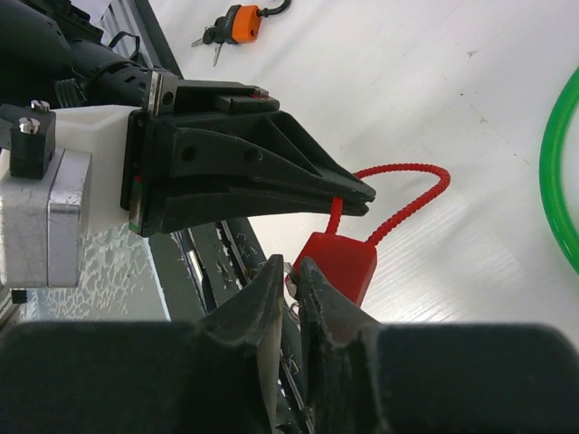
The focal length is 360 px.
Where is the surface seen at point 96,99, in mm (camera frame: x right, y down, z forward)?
(-107, -67, 192)

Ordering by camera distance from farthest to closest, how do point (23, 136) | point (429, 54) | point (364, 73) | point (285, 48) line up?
point (285, 48)
point (364, 73)
point (429, 54)
point (23, 136)

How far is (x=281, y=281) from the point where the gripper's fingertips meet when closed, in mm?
30

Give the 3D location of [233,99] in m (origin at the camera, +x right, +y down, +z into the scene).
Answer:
(-0.032, -0.065, 0.189)

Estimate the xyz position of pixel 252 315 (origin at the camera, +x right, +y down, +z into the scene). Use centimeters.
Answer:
(-1.0, 2.2, 8.5)

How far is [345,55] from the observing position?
363 millimetres

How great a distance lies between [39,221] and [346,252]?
11.8 cm

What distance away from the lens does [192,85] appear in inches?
6.72

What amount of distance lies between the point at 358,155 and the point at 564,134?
6.17 inches

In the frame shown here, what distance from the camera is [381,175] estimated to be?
0.320 meters

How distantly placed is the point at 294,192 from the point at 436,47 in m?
0.219

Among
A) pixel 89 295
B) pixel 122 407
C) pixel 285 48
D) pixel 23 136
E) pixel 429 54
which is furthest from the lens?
pixel 89 295

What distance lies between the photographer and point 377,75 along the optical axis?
1.111 ft

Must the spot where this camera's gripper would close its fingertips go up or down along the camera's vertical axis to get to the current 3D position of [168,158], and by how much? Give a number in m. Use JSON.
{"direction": "up", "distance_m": 0.045}

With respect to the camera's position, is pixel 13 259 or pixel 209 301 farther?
pixel 209 301

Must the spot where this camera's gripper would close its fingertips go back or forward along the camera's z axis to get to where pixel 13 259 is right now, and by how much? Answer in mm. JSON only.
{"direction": "back", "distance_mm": 36}

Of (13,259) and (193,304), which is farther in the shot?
(193,304)

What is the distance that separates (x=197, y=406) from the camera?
3.4 centimetres

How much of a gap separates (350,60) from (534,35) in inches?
6.18

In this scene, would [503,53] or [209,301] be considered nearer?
[503,53]

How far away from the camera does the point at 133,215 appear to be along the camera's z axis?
0.555 feet

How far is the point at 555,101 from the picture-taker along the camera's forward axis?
24.9cm

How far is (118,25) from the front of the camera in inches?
26.38

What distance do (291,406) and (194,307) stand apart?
0.164 m

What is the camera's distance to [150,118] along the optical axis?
14.9 centimetres

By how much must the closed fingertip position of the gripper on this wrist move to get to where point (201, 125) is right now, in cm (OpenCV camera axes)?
(-4.1, -6.3, 1.3)
